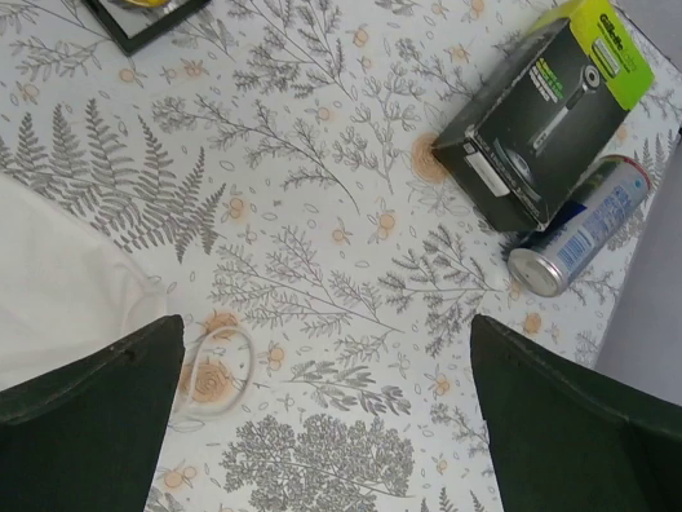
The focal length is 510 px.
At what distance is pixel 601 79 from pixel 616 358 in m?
0.27

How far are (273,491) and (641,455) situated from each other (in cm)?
33.7

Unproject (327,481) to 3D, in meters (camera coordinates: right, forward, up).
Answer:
(-0.010, 0.377, -0.169)

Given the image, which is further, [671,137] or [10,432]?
[671,137]

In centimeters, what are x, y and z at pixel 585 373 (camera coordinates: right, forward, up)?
(4.8, 9.9, -2.3)

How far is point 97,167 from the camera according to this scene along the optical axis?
313 millimetres

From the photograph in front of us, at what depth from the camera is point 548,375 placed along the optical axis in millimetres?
98

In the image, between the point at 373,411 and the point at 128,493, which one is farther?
the point at 373,411

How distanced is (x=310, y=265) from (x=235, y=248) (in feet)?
0.18

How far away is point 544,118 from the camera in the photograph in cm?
38.9

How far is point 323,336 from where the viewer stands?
37.5 cm

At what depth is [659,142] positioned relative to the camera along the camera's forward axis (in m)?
0.52

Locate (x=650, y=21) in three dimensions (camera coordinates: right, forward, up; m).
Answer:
(0.312, 0.516, 0.236)

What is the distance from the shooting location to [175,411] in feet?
1.09

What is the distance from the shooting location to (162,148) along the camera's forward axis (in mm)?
329

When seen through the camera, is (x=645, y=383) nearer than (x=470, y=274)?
No

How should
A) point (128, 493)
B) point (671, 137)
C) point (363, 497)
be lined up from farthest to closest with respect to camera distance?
point (671, 137) → point (363, 497) → point (128, 493)

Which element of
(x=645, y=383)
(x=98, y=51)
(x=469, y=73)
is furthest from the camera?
(x=645, y=383)

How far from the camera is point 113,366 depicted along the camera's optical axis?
0.10m

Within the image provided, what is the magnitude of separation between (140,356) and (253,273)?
24.0cm

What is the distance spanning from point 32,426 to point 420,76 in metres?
0.39

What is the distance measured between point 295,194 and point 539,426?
0.28 metres

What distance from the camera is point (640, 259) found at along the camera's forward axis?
1.752 feet
